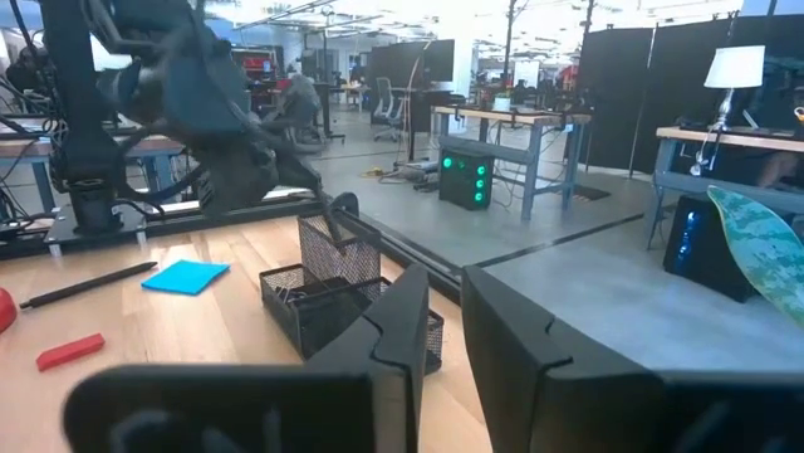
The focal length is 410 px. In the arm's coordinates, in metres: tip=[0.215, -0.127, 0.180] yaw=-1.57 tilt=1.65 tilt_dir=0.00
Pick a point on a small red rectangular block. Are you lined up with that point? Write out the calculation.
Small red rectangular block: at (63, 354)
Spot straight below the gripper: below the image
Offset right in the image: about -0.316 m
Offset up in the image: about 0.225 m
Image right, in the arm's axes = (cos(yaw), sin(yaw)) = (cos(-1.57), sin(-1.57)) = (0.001, -1.000)
Image up, in the arm's axes = (-sin(yaw), cos(yaw)) = (1.000, 0.001)
Move = offset right * image right + offset up * image up = -0.316 * (0.001, -1.000) + 0.225 * (1.000, 0.001) = (0.225, 0.316) m
Goal = tip + move = (0.215, -0.127) + (0.225, 0.316) = (0.440, 0.189) m
Distance to move = sqrt(0.225^2 + 0.316^2) = 0.388 m
Lined up (within 0.02 m)? 0.388 >= 0.02, so no
